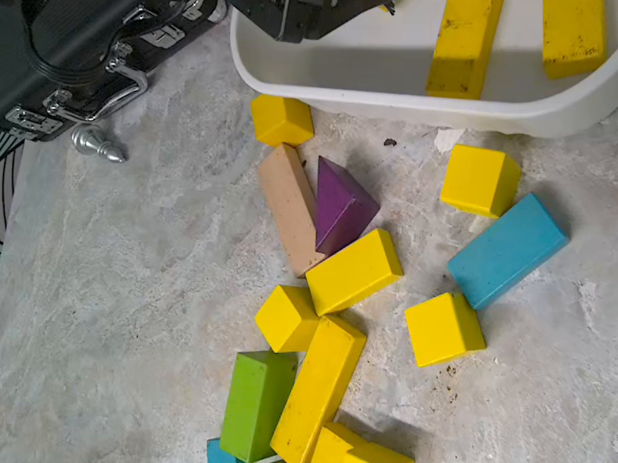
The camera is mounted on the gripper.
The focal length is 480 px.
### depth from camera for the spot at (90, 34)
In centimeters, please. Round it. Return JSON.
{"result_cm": 45}

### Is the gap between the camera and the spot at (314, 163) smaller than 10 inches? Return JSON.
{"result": false}

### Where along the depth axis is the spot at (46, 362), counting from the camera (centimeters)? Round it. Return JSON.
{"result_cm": 53}

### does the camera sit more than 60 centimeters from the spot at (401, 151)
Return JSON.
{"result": false}

